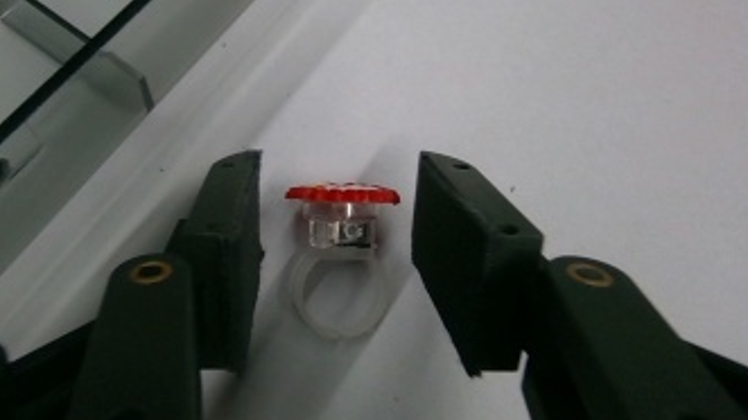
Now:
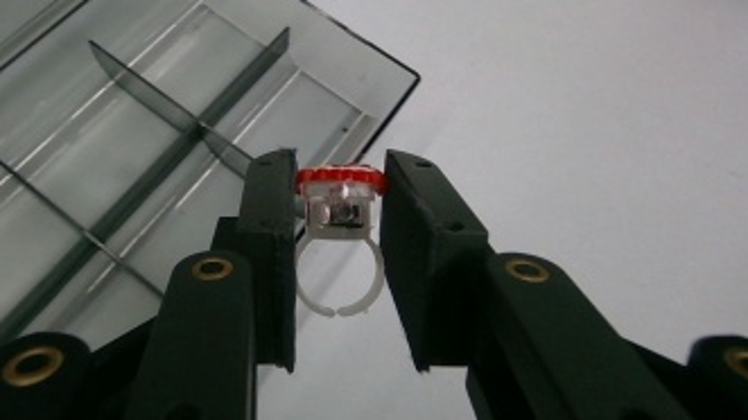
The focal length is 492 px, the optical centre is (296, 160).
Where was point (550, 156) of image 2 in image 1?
[567, 22]
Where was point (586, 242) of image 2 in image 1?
[627, 154]
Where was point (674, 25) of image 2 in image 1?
out of view
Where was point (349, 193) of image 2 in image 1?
moved
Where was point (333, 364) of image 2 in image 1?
hidden
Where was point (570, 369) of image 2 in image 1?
on the gripper
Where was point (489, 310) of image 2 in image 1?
on the gripper
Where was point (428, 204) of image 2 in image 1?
on the gripper
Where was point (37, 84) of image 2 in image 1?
out of view
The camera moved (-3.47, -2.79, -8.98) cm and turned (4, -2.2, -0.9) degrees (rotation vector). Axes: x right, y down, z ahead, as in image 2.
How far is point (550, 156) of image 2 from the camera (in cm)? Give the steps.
Match in image 1: (567, 22)
Lens distortion: small
Without the rotation = (567, 22) rotated by (-4, 2.2, 0.9) degrees = (589, 60)
Shift in y = 60 - 156 = -96 px
Pixels from centre = 60 - 160 = -100 px
Depth = (focal length * move down - pixels from centre * move ahead) / shift = (492 * (-2.79) - (-100) * (-8.98)) / (-96) = (-1372.68 - 898) / (-96) = -2270.68 / (-96) = 23.7 cm
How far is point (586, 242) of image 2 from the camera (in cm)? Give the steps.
Match in image 1: (627, 154)
Lens distortion: small
Without the rotation = (627, 154) rotated by (-4, 2.2, 0.9) degrees = (656, 194)
Shift in x = 656 - 586 = 70 px
Pixels from centre = 656 - 296 = 360 px
Depth = (focal length * move right - pixels from centre * move ahead) / shift = (492 * (-3.47) - 360 * (-8.98)) / 70 = (-1707.24 - (-3232.8)) / 70 = 1525.56 / 70 = 21.8 cm
